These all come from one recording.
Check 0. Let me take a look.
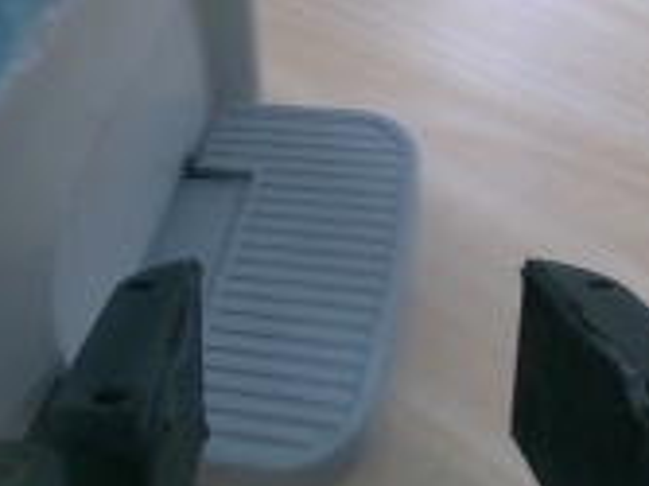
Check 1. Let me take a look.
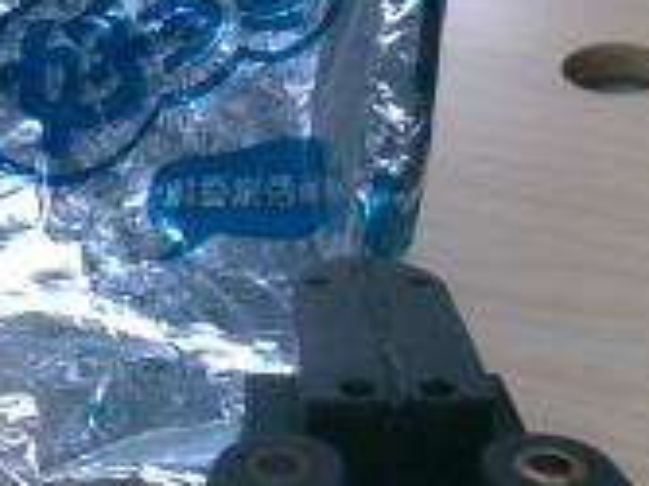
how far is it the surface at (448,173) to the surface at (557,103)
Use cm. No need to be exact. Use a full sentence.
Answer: The direct distance between the surface at (448,173) and the surface at (557,103) works out to 7 cm.
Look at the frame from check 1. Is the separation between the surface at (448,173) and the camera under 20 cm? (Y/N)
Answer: N
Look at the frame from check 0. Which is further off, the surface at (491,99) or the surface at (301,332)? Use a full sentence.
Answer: Comparing the surface at (491,99) with the surface at (301,332), the object at greater depth is the surface at (491,99).
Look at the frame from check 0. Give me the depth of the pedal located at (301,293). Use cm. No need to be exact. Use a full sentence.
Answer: The camera's distance to the pedal located at (301,293) comes out to 13 cm.
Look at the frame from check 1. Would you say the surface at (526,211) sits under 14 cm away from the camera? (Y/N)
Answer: N
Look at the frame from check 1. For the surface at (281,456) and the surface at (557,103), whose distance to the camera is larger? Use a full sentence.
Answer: Ranking the surface at (281,456) and the surface at (557,103) by depth, the farther comes out as the surface at (557,103).
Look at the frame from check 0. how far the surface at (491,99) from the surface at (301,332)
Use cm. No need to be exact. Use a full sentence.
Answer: The real-world distance between the surface at (491,99) and the surface at (301,332) is approximately 10 cm.
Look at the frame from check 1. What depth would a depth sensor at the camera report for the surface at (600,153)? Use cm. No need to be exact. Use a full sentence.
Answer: Relative to the camera, the surface at (600,153) sits at a depth of 37 cm.
